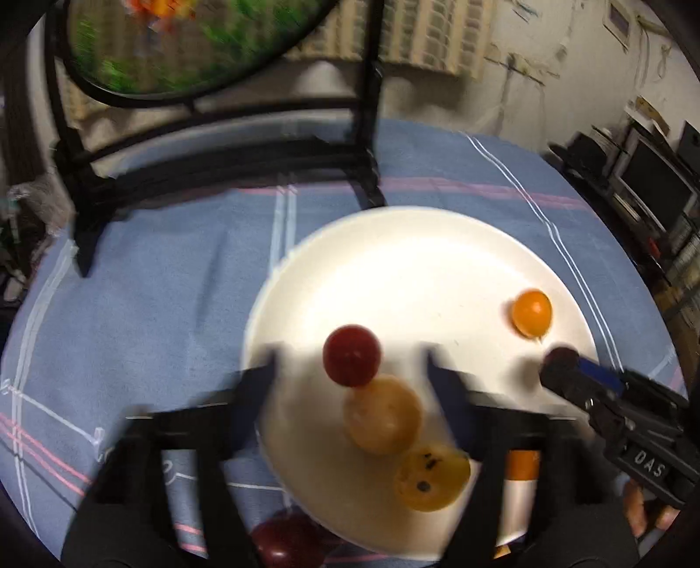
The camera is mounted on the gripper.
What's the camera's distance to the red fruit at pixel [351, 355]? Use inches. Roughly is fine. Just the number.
5

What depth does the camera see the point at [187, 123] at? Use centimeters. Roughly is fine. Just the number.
19

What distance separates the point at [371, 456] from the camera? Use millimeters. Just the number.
125

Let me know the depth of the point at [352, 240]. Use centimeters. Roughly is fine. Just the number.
20

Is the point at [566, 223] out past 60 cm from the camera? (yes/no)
no

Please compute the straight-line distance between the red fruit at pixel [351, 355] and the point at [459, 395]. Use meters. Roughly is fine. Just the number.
0.05

